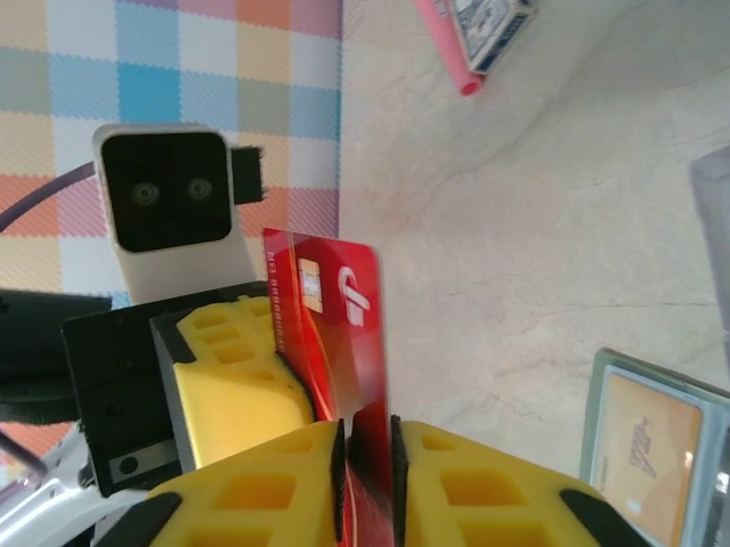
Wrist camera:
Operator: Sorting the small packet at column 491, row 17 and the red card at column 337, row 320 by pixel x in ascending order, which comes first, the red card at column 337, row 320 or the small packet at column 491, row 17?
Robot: the red card
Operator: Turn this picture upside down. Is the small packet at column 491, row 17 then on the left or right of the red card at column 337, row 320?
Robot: left
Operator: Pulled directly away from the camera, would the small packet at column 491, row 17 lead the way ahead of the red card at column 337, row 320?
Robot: yes
